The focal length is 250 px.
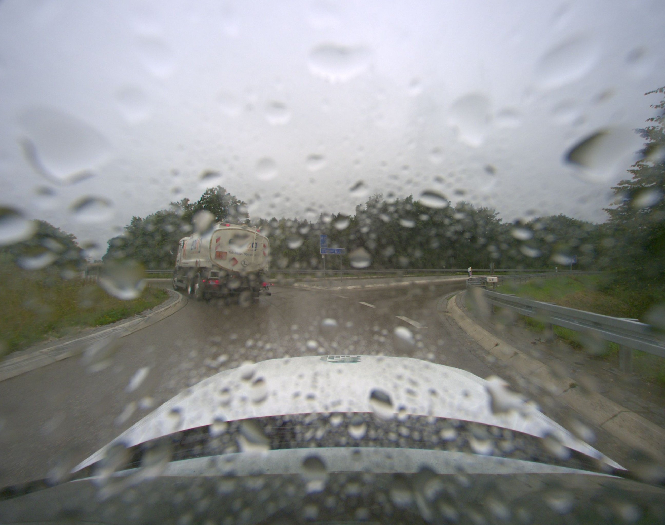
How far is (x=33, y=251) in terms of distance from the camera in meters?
65.5

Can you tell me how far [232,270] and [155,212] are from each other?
165ft

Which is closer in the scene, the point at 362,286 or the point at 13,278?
the point at 13,278

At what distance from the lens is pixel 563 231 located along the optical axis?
54.8 meters

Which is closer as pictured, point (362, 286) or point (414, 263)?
point (362, 286)

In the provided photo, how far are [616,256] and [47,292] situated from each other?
1626 cm

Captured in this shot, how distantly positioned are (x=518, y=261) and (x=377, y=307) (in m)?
60.5

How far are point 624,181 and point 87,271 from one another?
22475 mm

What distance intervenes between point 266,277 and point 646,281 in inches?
448

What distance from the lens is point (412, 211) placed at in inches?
1536

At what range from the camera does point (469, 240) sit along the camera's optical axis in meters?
44.9

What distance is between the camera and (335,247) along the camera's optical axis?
18406 millimetres

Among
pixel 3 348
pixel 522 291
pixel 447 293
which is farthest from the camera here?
pixel 522 291

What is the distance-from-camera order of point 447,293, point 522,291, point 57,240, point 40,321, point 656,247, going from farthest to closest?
point 57,240, point 522,291, point 447,293, point 656,247, point 40,321

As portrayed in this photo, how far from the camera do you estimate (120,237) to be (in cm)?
7319

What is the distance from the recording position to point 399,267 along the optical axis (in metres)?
37.6

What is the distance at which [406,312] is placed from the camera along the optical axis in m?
7.84

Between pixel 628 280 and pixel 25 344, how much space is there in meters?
13.5

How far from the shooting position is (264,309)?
9893mm

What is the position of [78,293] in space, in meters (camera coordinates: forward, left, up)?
(8.43, 8.77, -1.08)

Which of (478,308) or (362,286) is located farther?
(362,286)

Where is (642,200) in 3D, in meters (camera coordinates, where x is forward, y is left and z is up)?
(6.26, -7.67, 1.50)

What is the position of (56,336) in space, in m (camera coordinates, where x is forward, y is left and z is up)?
(4.60, 5.19, -1.38)
